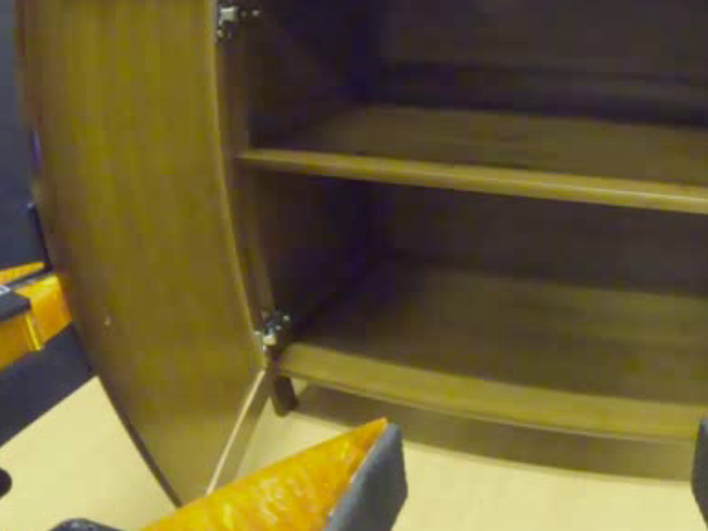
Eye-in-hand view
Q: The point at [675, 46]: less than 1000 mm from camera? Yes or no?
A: Yes
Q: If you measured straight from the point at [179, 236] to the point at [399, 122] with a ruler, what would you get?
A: 305 mm
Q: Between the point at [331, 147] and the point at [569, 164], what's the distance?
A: 236 mm
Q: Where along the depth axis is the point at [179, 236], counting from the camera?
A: 515 mm
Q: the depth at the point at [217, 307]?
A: 583 mm
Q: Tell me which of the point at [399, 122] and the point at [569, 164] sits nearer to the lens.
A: The point at [569, 164]
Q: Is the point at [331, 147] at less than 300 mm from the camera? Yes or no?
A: No
